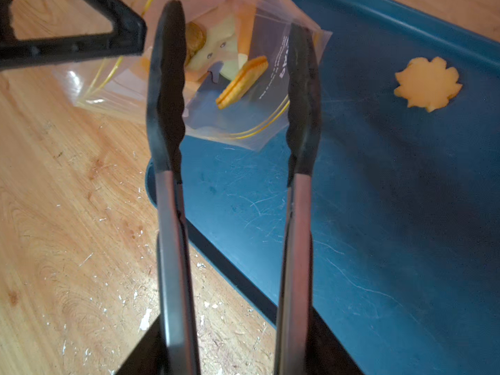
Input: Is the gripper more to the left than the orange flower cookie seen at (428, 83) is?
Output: Yep.
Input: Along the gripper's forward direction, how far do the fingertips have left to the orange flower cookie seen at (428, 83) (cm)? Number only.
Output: 14.3
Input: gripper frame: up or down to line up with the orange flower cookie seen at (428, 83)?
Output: up
